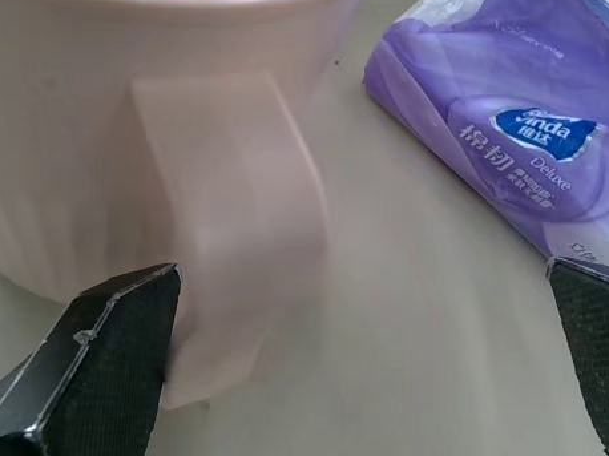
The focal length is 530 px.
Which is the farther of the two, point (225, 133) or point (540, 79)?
point (540, 79)

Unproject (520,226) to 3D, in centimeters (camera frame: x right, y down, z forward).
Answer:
(7.5, 0.0, 18.1)

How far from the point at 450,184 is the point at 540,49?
5.5cm

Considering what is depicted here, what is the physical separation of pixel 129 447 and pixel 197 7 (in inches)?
2.36

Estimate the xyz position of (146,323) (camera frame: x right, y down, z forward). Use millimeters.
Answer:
(-23, 14, 78)

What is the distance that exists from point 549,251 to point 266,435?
115 millimetres

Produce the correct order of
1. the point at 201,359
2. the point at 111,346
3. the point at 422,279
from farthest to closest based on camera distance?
the point at 422,279 > the point at 201,359 > the point at 111,346

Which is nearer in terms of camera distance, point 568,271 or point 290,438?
point 568,271

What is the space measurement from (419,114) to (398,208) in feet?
0.120

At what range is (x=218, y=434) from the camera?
0.121m

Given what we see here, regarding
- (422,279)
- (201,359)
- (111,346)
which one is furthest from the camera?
(422,279)

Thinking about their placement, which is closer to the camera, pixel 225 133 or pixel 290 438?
pixel 225 133

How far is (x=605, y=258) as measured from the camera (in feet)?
0.539

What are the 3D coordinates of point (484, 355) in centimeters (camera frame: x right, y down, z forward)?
(5.3, 3.8, 15.5)

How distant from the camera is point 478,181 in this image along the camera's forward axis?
0.600 ft

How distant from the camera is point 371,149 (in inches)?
7.30

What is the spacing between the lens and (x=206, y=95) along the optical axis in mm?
71

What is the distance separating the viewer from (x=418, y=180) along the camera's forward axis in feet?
0.606

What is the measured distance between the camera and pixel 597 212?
16.1 centimetres

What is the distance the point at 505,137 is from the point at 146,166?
132 millimetres

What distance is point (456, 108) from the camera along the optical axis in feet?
0.578

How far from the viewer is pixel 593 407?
0.085 metres

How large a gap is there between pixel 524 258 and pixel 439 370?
0.059 metres
